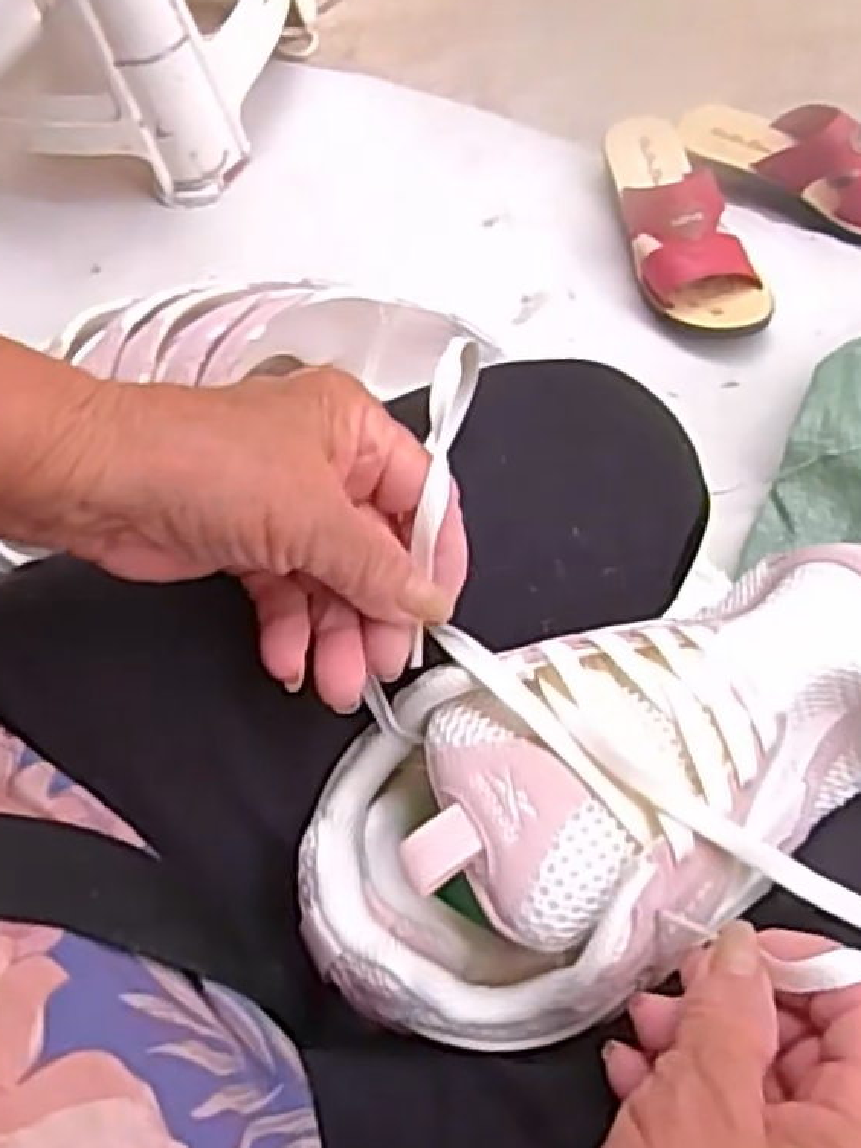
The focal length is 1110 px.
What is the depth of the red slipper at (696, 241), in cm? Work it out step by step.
Edge pixels: (624, 120), (729, 336)
Physical size across the view: about 19.3 cm
Size in pixels = sqrt((729 - 624)^2 + (336 - 120)^2) = 240 px
Depth = focal length * physical size / size in pixels = 1110 * 19.3 / 240 = 89.3 cm
